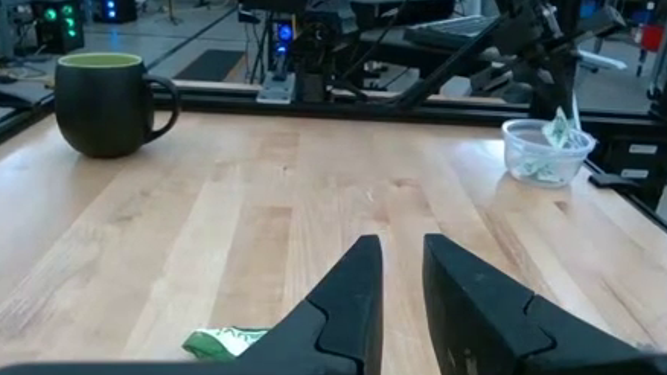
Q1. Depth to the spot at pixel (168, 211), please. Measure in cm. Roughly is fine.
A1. 47 cm

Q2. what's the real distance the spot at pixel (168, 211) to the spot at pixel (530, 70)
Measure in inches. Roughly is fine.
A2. 17 in

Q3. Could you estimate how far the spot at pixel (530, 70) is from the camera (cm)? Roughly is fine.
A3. 57 cm

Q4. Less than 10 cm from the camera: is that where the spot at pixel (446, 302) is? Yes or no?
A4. yes

